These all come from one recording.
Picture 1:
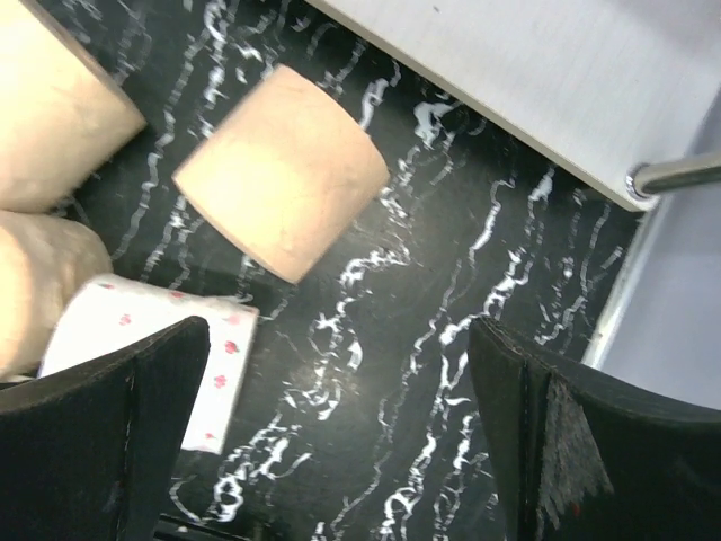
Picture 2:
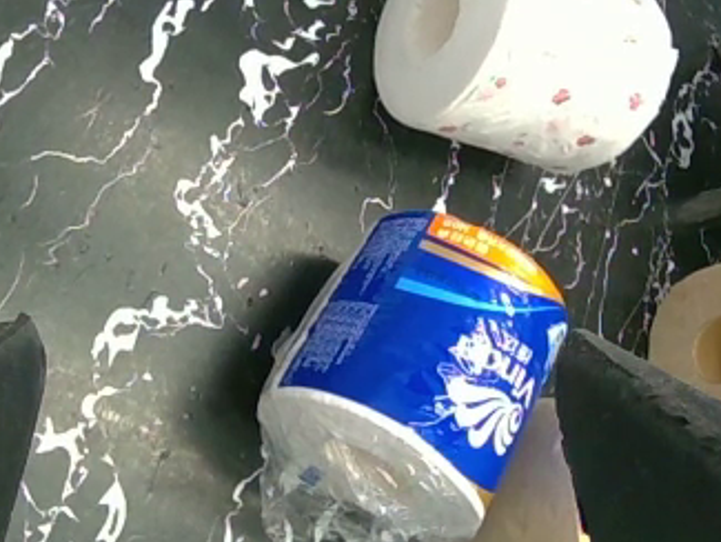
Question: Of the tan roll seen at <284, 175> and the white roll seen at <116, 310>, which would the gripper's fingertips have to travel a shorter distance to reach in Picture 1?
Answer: tan roll

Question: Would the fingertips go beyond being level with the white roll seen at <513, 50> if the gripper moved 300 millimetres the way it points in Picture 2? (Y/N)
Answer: Y

